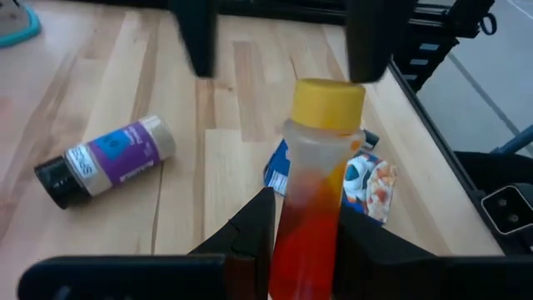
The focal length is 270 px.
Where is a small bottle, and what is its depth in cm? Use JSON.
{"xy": [98, 163], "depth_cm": 23.2}
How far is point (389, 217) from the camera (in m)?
0.297
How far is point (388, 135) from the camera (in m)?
0.376
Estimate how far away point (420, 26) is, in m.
0.573
